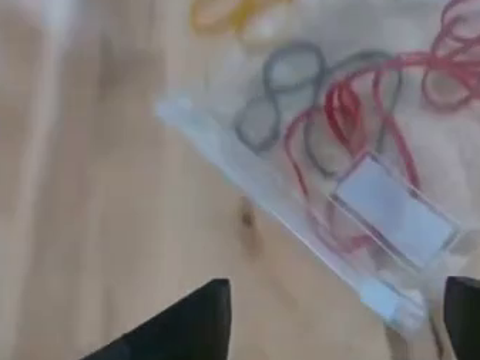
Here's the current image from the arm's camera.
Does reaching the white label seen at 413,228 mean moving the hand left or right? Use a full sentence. To bring the tool in line with the white label seen at 413,228, nudge it right.
